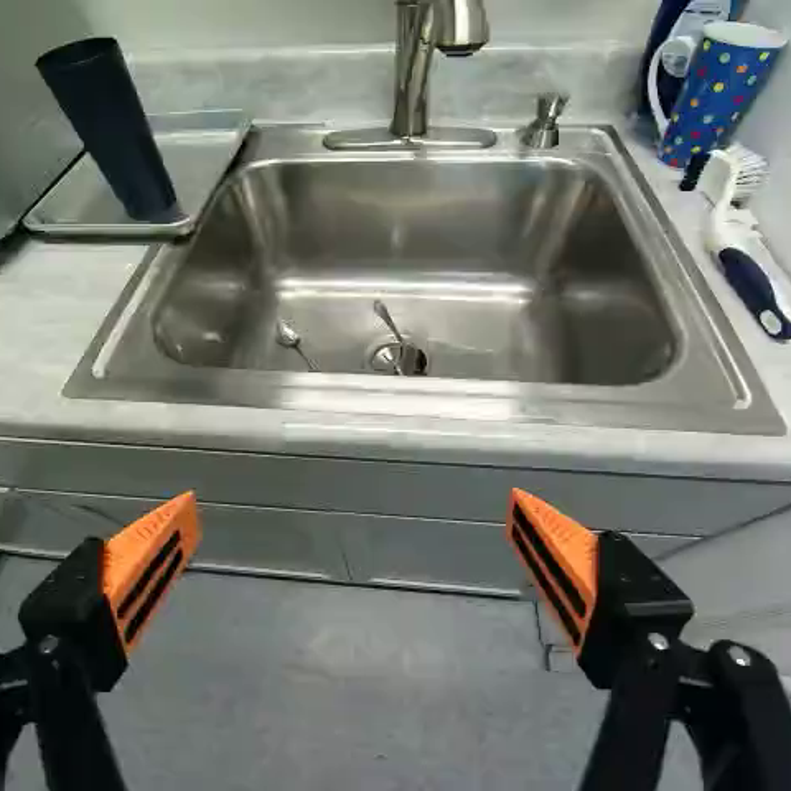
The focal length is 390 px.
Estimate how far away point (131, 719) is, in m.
0.911
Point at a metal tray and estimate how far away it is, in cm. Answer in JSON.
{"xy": [205, 160], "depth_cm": 59.5}
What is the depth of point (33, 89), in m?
0.488
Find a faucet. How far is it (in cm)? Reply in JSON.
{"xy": [416, 74], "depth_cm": 49.3}
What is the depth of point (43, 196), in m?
0.521
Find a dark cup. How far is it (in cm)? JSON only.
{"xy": [112, 134], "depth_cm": 43.8}
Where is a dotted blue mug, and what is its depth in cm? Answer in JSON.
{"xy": [717, 98], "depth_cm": 43.9}
